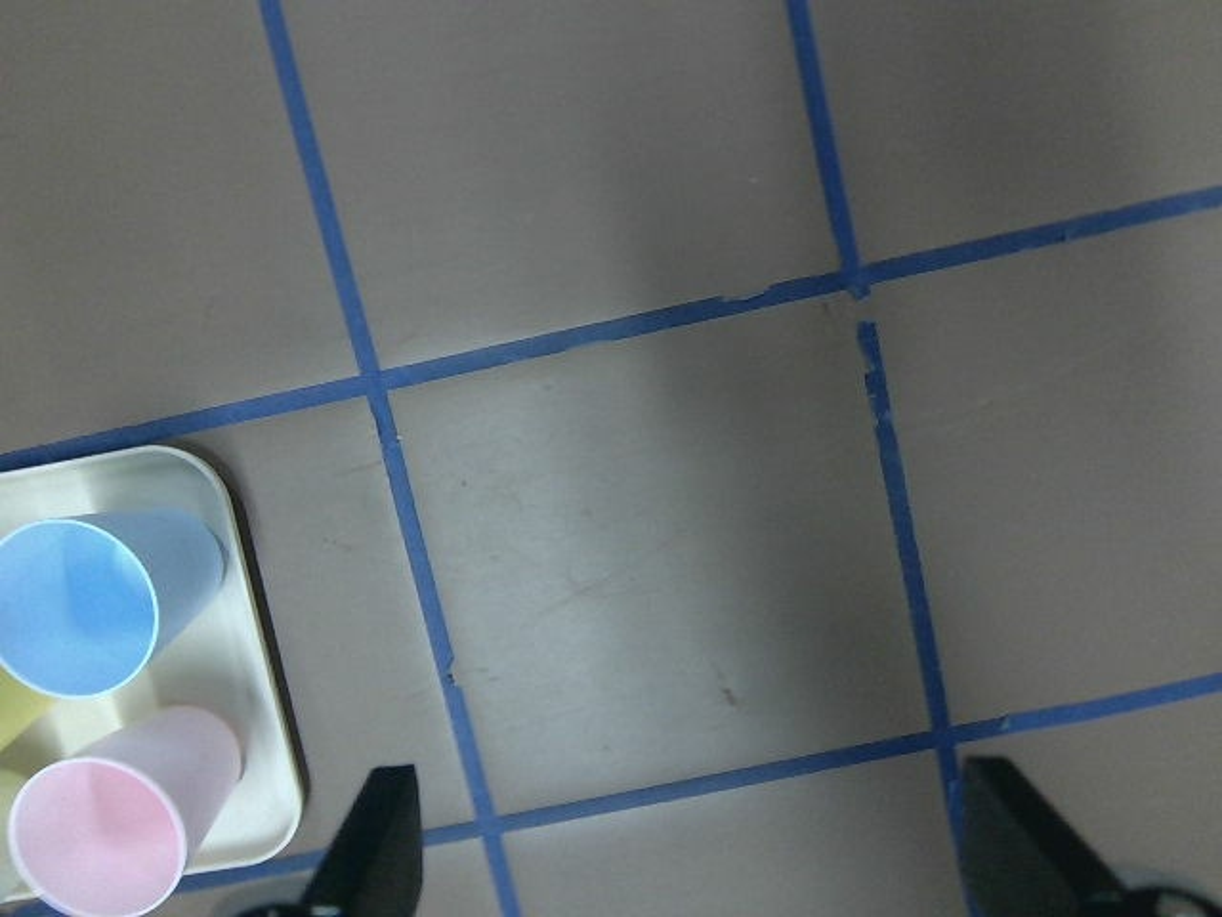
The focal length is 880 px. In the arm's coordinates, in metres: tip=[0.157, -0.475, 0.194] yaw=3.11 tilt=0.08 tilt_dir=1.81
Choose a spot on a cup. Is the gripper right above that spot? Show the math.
Cup: pixel (104, 587)
Going straight down, the gripper lands at: (633, 499)
Offset right in the picture ~ -0.233 m
Offset up in the picture ~ -0.036 m
Picture right, in the arm's axes = (cos(yaw), sin(yaw)) = (cos(3.11), sin(3.11)) = (-1.000, 0.032)
Picture up, in the arm's axes = (-sin(yaw), cos(yaw)) = (-0.032, -1.000)
Move = offset right * picture right + offset up * picture up = -0.233 * (-1.000, 0.032) + (-0.036) * (-0.032, -1.000) = (0.234, 0.029) m
New position = tip + move = (0.157, -0.475) + (0.234, 0.029) = (0.391, -0.446) m
Length of the move = sqrt(0.234**2 + 0.029**2) = 0.236 m
Lined up (within 0.02 m)? 0.236 >= 0.02, so no
